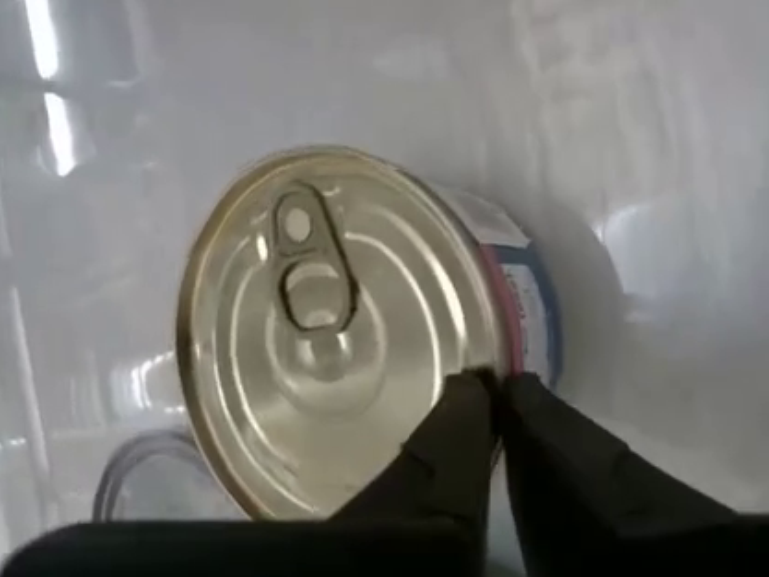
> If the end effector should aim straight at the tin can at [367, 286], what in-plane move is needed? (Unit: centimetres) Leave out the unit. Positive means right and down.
[-2.3, -1.9]
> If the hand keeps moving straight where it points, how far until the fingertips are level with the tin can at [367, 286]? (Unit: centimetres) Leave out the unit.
1.1
